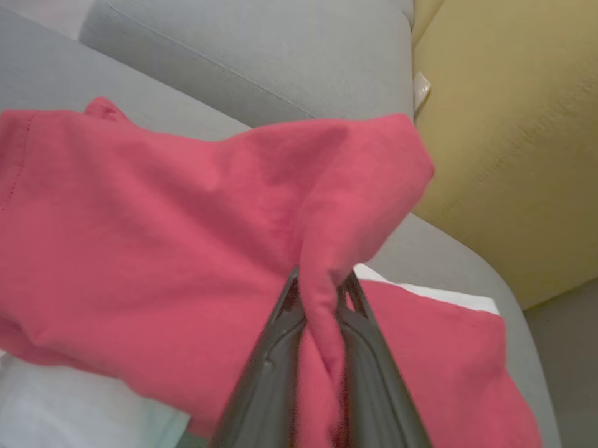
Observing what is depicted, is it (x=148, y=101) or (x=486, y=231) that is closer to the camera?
(x=148, y=101)

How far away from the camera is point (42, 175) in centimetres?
14.7

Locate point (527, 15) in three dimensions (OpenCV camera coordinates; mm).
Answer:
(349, -320, 457)

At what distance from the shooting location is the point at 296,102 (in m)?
0.47

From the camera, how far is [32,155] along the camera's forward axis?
151 millimetres

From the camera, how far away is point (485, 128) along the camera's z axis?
1.339 ft

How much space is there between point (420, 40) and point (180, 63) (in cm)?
98.1

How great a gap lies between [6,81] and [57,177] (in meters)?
0.16

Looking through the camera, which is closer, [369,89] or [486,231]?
[486,231]

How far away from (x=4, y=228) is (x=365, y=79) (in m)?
0.62

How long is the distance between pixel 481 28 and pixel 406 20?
2.833 feet

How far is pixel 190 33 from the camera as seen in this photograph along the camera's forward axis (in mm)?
463

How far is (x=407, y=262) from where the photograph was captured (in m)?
0.30

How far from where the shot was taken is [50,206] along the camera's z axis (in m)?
0.14

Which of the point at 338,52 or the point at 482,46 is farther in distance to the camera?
the point at 338,52

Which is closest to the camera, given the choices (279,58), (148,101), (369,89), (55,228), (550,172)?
(55,228)

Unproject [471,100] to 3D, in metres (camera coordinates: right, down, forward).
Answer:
(0.274, -0.196, 0.481)

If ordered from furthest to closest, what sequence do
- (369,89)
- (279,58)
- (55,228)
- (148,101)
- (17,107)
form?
1. (369,89)
2. (279,58)
3. (148,101)
4. (17,107)
5. (55,228)

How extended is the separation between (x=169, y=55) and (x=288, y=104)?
0.577ft

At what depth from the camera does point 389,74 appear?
0.71 meters

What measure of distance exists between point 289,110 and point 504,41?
36.0 centimetres

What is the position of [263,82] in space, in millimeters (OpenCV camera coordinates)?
(-51, -206, 469)

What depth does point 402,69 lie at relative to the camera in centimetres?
81.8
